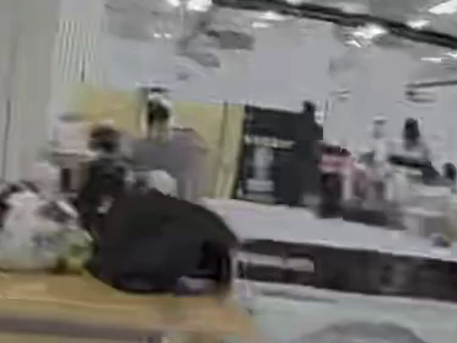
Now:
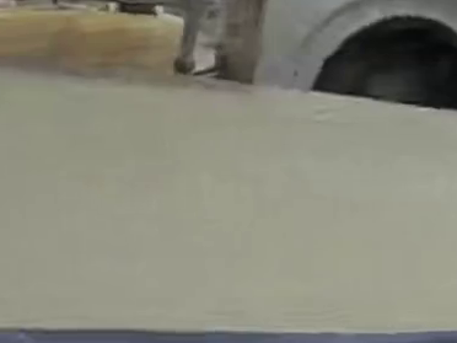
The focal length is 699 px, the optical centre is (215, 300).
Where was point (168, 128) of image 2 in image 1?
out of view
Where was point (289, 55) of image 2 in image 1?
out of view
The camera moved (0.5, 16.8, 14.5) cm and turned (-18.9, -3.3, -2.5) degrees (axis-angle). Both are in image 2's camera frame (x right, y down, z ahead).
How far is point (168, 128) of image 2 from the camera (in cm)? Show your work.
Match in image 1: out of view, so can't triangulate
Depth ~ 67.2 cm
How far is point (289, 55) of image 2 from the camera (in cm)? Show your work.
Match in image 1: out of view, so can't triangulate
Depth ~ 118.4 cm
